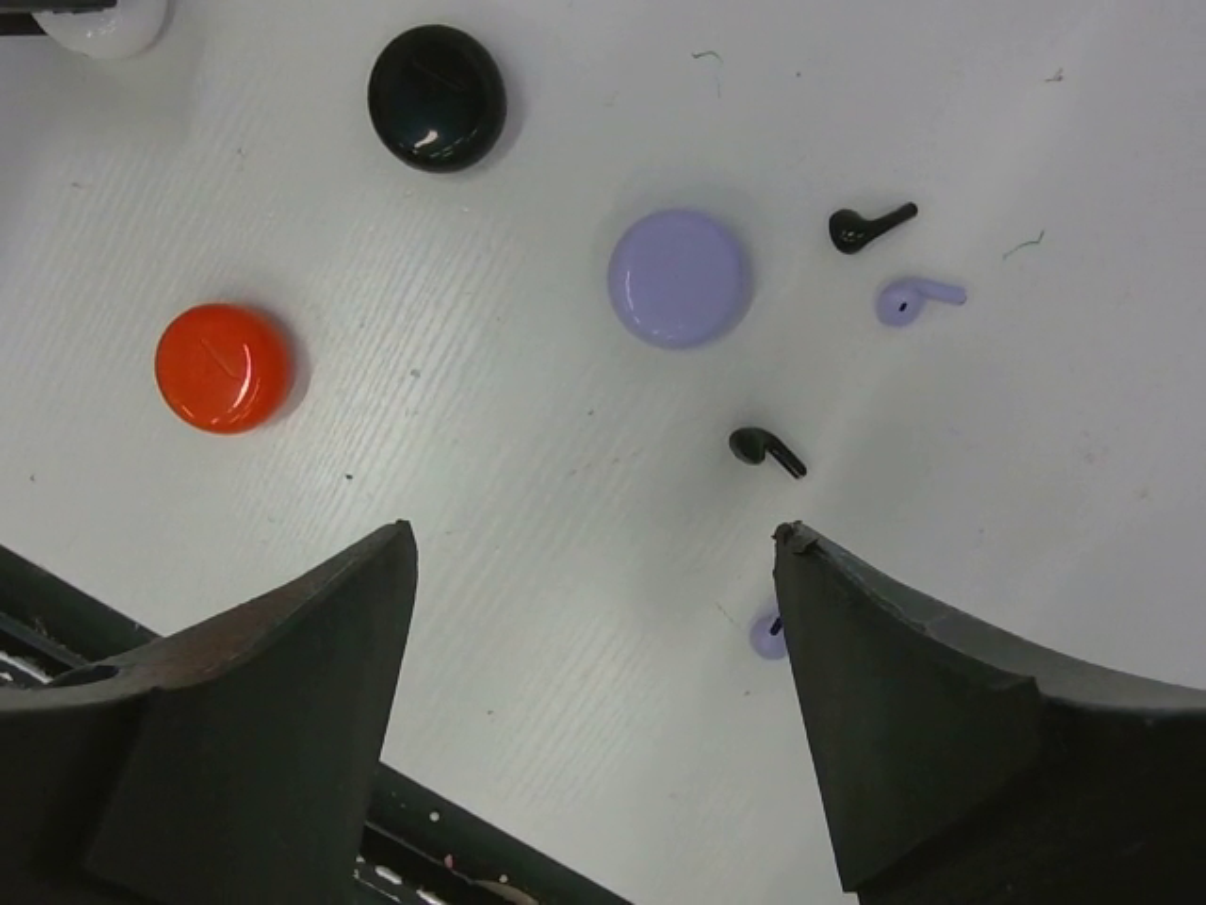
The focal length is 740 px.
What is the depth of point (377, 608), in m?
0.123
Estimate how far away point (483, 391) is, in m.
0.285
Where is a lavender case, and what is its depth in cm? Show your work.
Pixel: (679, 278)
Edges: (609, 279), (750, 279)
Size in pixels = 750 − 609 = 141 px
True size ≈ 5.0 cm
Depth = focal length × true size / size in pixels = 740 × 5.0 / 141 = 26.2 cm
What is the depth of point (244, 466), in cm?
29.3
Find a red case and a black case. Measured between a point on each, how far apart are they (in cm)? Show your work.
Red case: pixel (223, 366), depth ≈ 26.9 cm
Black case: pixel (434, 97), depth ≈ 25.3 cm
Offset in the image plane ≈ 12.2 cm
Depth offset = 26.9 − 25.3 = 1.6 cm
Total distance = √(offset in the image plane² + depth offset²) = √(12.2² + 1.6²) = 12.3 cm
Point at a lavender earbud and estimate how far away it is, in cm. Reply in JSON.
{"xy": [918, 298], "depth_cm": 26.6}
